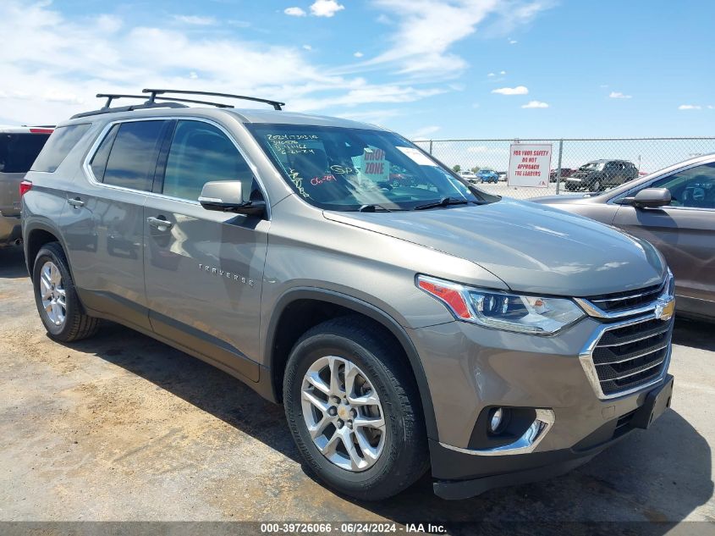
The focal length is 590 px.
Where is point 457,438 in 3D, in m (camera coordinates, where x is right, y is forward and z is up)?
(0.39, 2.33, -0.67)

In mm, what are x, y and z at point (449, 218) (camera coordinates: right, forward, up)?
(454, 2906, 242)

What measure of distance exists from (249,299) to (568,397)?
1620 mm

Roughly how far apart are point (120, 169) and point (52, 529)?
8.02 ft

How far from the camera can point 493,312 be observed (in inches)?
89.9

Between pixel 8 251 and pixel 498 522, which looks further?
pixel 8 251

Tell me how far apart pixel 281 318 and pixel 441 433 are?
101 cm

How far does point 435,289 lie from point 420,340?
0.21 meters

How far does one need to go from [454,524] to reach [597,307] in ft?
3.80

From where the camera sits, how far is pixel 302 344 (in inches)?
111

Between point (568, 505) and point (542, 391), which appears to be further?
point (568, 505)

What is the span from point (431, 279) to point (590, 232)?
3.76 ft

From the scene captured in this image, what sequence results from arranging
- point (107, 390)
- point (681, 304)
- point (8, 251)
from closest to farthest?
point (107, 390) → point (681, 304) → point (8, 251)

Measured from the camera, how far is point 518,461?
2326 millimetres

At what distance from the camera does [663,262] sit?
3061 millimetres

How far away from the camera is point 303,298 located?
2803 mm

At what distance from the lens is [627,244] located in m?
2.99

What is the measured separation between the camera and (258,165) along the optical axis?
10.4 feet

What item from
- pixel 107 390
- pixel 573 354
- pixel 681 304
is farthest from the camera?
pixel 681 304

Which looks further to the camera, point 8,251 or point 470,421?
point 8,251

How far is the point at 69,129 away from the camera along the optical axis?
4914 mm

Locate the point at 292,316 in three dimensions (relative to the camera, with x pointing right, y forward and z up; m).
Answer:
(-0.33, 2.95, -0.24)

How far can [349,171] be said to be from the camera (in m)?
3.36
